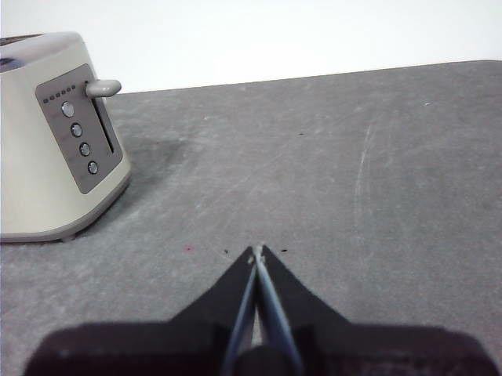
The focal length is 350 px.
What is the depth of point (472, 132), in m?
0.443
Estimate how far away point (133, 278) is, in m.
0.309
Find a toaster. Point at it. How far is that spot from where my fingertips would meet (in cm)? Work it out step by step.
Where the fingertips would meet: at (260, 271), depth: about 12.3 cm
Toaster: at (47, 132), depth: about 31.2 cm
Forward = object depth - fingertip depth = 31.2 - 12.3 = 18.9 cm
Right of the fingertips: about -18.5 cm
Down from the fingertips: about -7.7 cm
Distance = sqrt(forward^2 + right^2 + down^2) = sqrt(18.9^2 + (-18.5)^2 + (-7.7)^2) = 27.5 cm
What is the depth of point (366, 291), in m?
0.265
